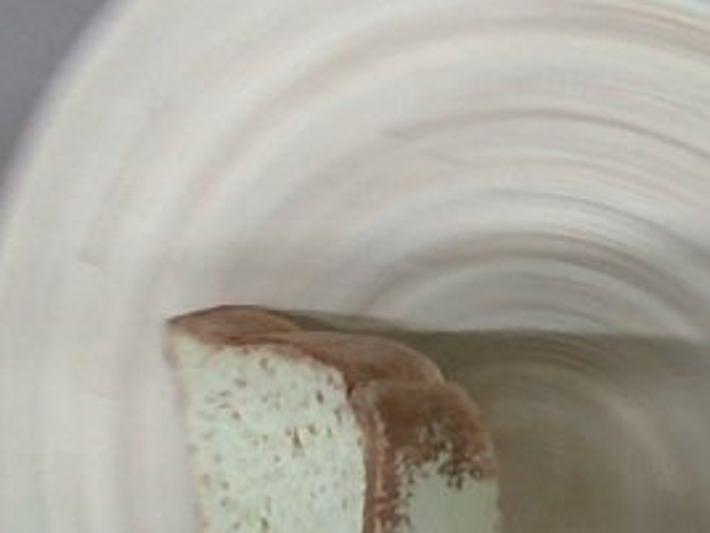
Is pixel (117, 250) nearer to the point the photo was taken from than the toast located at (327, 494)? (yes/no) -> No
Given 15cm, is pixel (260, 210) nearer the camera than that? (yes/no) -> No
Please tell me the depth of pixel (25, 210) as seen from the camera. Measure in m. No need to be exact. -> 0.27m
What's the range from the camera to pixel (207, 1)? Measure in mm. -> 237mm
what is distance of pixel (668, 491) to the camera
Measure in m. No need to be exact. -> 0.22m
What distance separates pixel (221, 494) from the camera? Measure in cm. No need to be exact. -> 22cm
